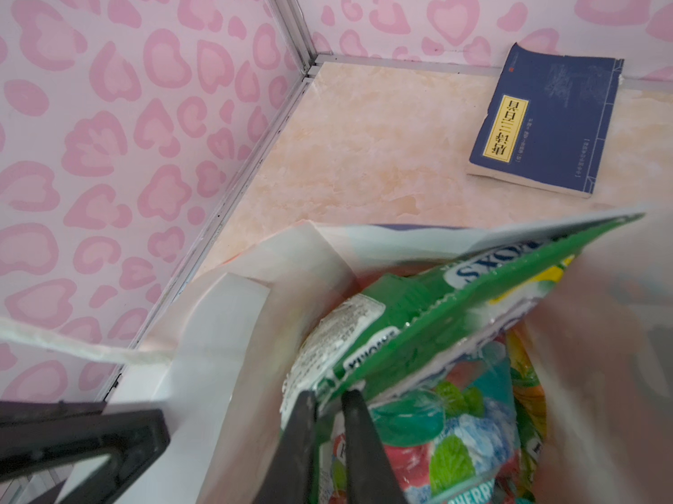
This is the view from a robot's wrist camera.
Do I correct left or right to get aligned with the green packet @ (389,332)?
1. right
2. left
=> 1
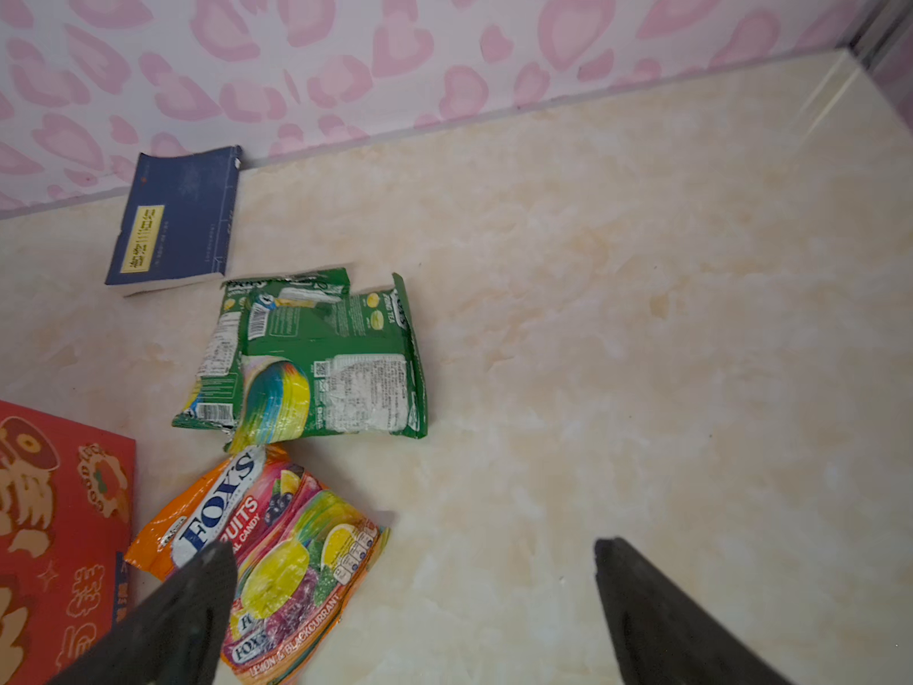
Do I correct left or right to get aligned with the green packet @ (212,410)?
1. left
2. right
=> 1
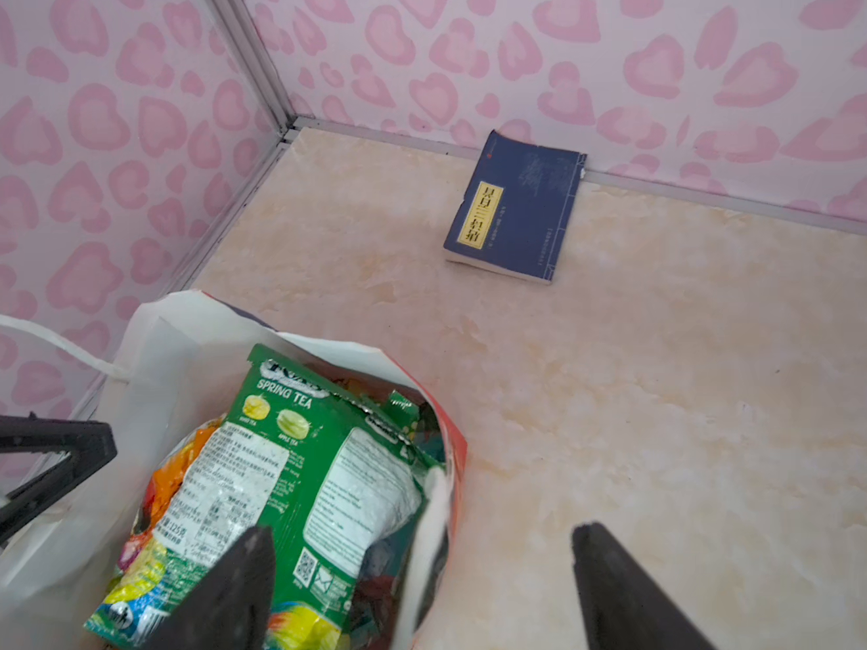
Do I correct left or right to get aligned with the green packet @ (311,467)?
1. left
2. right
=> 1
